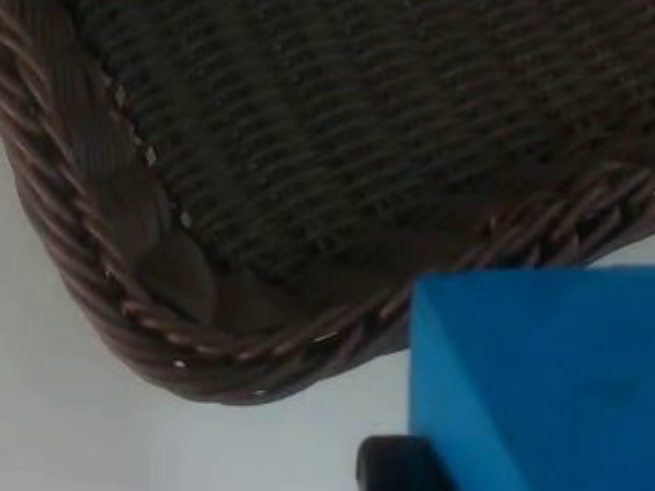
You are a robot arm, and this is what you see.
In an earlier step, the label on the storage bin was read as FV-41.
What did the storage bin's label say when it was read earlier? FV-41
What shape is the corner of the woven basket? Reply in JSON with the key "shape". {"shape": "rounded"}
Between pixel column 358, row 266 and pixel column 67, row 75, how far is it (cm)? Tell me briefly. About 9.2 centimeters, straight-line.
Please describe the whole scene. A dark brown woven basket or tray with a braided rim sits on a pale, whitish surface. A bright blue, blocky object fills the lower right of the view, with a small black object next to it near the bottom edge.
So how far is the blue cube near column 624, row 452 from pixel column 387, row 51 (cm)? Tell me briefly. Just about 26.5 centimeters.
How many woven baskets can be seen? Just one
